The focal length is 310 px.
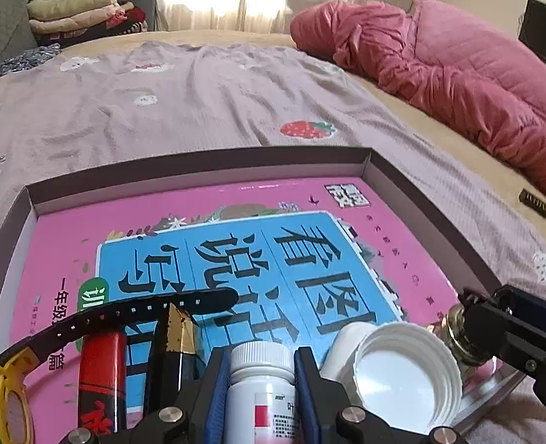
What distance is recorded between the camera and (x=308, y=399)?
80 mm

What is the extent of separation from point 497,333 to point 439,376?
4.0 centimetres

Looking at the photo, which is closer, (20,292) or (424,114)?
(20,292)

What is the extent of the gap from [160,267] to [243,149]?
11.6cm

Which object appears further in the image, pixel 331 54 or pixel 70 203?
pixel 331 54

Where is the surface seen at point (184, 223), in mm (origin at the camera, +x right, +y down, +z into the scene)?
(-60, 0, 201)

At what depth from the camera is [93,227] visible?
0.19 metres

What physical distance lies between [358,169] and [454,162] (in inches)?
9.66

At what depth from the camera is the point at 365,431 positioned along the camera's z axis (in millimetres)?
61

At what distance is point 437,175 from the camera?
1.130ft

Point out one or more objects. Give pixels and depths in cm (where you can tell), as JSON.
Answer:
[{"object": "yellow watch", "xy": [4, 408]}, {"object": "shallow box", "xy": [193, 167], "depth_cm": 22.8}, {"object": "white lid", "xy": [406, 378], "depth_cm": 10.5}, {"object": "pink book", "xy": [267, 209], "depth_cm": 22.4}, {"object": "white pill bottle", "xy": [262, 408], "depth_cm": 8.4}, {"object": "purple sheet", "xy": [118, 110], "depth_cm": 35.9}]

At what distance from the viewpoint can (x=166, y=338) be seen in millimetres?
112

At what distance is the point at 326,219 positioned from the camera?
0.737 ft

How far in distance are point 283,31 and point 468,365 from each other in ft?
9.65

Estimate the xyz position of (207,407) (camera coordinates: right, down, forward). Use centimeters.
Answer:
(-1.9, 5.2, 7.4)

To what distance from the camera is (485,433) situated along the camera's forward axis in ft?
0.36

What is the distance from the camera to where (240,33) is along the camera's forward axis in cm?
129.4

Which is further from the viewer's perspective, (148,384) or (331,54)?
(331,54)
